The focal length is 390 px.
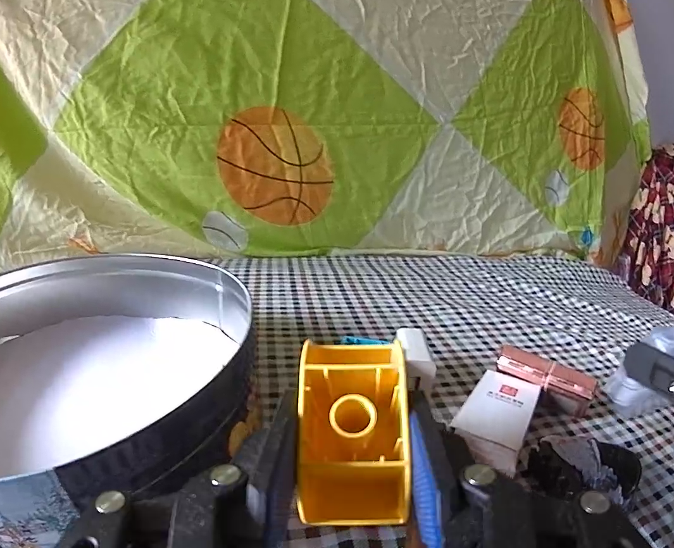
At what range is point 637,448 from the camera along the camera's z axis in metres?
0.19

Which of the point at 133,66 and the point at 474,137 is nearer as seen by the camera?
the point at 133,66

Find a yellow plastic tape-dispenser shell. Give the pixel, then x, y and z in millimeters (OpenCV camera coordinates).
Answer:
(350, 428), at (4, 45, 108)

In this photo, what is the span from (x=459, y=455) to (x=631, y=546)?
0.05m

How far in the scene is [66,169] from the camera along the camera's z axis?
421 mm

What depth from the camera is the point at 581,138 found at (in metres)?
0.58

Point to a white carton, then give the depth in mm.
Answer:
(500, 415), 196 mm

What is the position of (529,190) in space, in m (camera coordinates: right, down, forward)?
(0.328, -0.150, 0.598)

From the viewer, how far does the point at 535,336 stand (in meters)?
0.35

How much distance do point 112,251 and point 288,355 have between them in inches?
13.71

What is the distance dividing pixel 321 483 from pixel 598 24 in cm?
89.3

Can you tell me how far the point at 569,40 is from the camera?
1.723ft

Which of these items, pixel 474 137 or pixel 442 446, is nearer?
pixel 442 446

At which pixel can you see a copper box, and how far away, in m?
(547, 378), 0.222 m

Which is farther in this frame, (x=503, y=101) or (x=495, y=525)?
(x=503, y=101)

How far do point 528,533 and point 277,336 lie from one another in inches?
11.50

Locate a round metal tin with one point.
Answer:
[161,459]

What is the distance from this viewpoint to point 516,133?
1.835 feet

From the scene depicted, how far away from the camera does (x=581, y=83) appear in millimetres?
557

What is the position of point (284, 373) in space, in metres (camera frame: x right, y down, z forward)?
(-0.039, 0.072, 0.275)

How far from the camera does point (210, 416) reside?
145 millimetres
